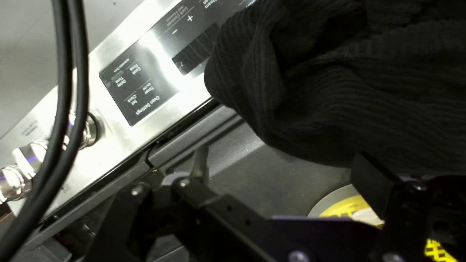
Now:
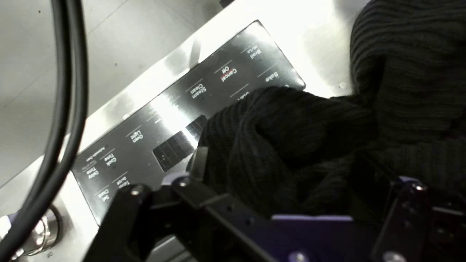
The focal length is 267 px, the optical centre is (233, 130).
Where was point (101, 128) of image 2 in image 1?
[124, 42]
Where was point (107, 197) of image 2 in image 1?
[135, 101]
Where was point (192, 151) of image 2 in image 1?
[208, 56]
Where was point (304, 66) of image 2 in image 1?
out of view
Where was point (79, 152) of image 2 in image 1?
[107, 64]
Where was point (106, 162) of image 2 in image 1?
[132, 71]
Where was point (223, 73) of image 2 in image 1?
out of view
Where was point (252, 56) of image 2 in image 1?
out of view
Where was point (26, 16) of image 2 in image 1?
out of view
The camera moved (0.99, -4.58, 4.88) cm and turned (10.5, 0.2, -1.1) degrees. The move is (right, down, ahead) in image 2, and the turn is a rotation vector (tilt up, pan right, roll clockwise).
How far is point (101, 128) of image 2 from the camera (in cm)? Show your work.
Match in image 1: (124, 42)
Lens distortion: small
Corrected for the turn = (124, 42) rotated by (-10.5, -0.2, 1.1) degrees = (129, 92)
Disparity in y = 92 − 128 = -36 px
Pixels from centre = 92 − 130 = -38 px
Depth = (focal length × move down − pixels from centre × move ahead) ÷ disparity = (267 × (-4.58) − (-38) × 4.88) ÷ (-36) = (-1222.86 − (-185.44)) ÷ (-36) = -1037.42 ÷ (-36) = 28.8 cm
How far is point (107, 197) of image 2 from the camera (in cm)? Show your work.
Match in image 1: (135, 101)
Lens distortion: small
Corrected for the turn = (135, 101) rotated by (-10.5, -0.2, 1.1) degrees = (134, 148)
Disparity in y = 148 − 197 = -49 px
Pixels from centre = 148 − 130 = 18 px
Depth = (focal length × move down − pixels from centre × move ahead) ÷ disparity = (267 × (-4.58) − 18 × 4.88) ÷ (-49) = (-1222.86 − 87.84) ÷ (-49) = -1310.7 ÷ (-49) = 26.7 cm
